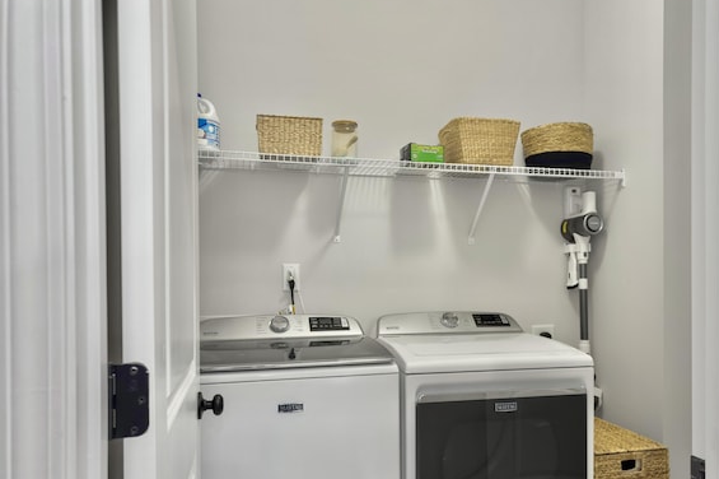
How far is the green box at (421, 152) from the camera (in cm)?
221.5
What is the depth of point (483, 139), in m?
2.217
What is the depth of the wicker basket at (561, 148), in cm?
236.9
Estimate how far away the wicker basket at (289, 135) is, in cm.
204.1
